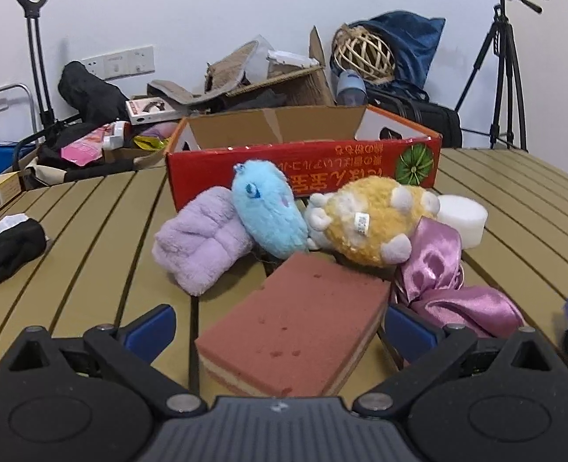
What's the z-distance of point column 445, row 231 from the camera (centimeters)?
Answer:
18.8 centimeters
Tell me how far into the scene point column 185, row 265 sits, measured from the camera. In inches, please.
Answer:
8.7 inches
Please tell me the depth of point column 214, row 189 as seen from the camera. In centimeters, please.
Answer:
26.2 centimeters
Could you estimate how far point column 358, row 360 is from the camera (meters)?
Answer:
0.175 meters
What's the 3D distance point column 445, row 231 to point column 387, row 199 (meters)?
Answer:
0.045 meters
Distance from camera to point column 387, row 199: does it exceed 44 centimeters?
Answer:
No
